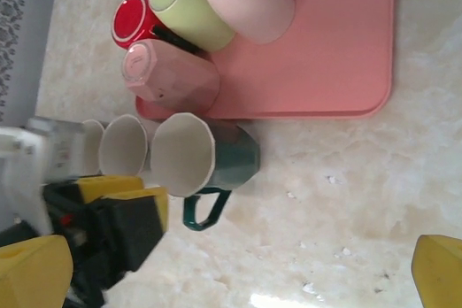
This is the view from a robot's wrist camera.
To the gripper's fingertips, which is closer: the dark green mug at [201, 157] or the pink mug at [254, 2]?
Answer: The dark green mug.
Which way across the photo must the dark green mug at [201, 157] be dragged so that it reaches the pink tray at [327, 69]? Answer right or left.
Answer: Right.
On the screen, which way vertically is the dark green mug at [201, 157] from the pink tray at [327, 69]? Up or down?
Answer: Down.
